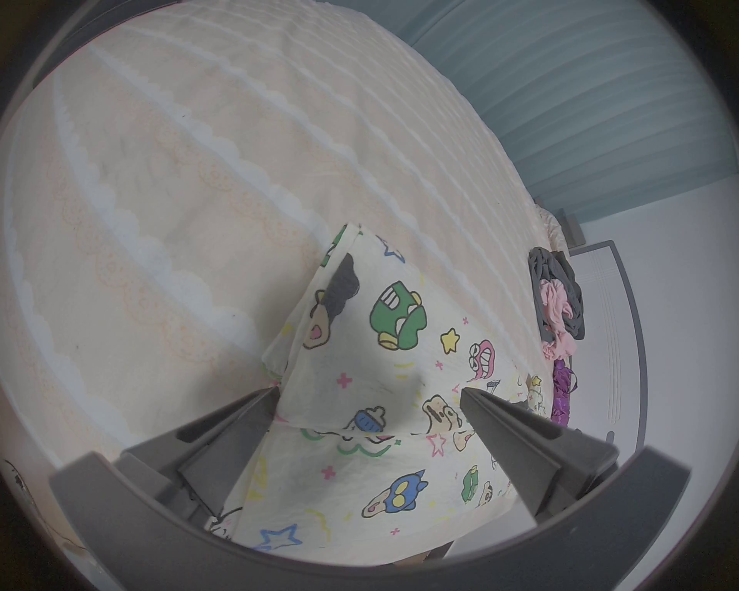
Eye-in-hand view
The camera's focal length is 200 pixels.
Question: Work out how far the spot at column 219, row 156 is from the camera's viewpoint. Give it in cm. Answer in a sentence.
Answer: The spot at column 219, row 156 appears at a camera distance of 9.3 centimetres.

Question: At what distance from the camera does the spot at column 311, row 300 appear, in cm? Answer in a sentence.
Answer: The distance between the lens and the spot at column 311, row 300 is 10.3 centimetres.

Question: Can you see whether the spot at column 356, row 458 or the spot at column 198, row 413 is farther from the camera? Answer in a sentence.
Answer: Between the spot at column 198, row 413 and the spot at column 356, row 458, the one that lies farther from the camera is the spot at column 356, row 458.

Question: What's the length of the vector from the spot at column 356, row 458 to the spot at column 219, row 156, in cm? Answer in a sentence.
Answer: The segment joining the spot at column 356, row 458 and the spot at column 219, row 156 has a length of 19.9 centimetres.

Question: Find the distance between the spot at column 270, row 184 and the camera. Give it in cm. Answer in a sentence.
Answer: In this image, the depth of the spot at column 270, row 184 is roughly 11.1 centimetres.

Question: How far from the camera would you say the spot at column 368, row 291 is, in cm? Answer in a sentence.
Answer: The spot at column 368, row 291 sits 12.2 centimetres from the camera.

Question: How far away does the spot at column 337, row 333 sit from the point where this was shot, in cm? Answer in a sentence.
Answer: The depth of the spot at column 337, row 333 is 10.5 centimetres.

